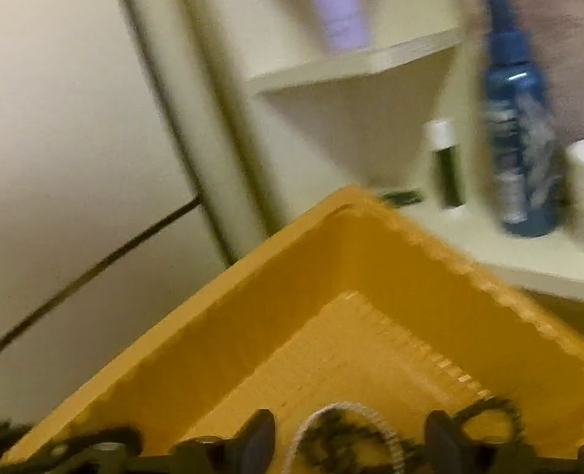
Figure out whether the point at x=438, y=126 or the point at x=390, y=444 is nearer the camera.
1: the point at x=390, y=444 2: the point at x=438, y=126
1
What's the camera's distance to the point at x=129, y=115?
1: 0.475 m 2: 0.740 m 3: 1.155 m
1
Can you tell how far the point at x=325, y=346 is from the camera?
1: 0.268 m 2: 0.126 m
1
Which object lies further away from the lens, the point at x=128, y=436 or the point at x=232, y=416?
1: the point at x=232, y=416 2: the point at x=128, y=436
1
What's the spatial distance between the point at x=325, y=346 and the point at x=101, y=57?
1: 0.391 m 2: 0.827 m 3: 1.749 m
1
